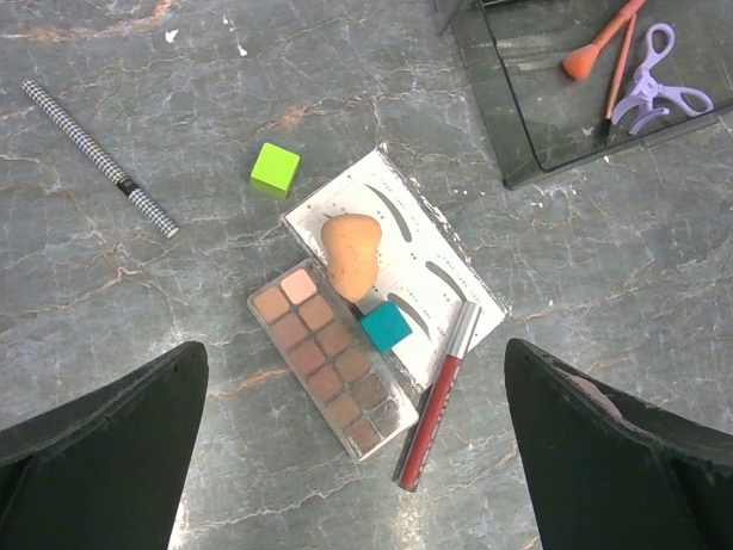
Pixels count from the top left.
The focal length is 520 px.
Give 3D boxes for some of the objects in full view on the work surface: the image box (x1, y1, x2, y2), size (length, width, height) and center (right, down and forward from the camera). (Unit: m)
1. green cube: [251, 142, 301, 199]; [0.027, 0.025, 0.025]; [-0.060, -0.065, 0.337] m

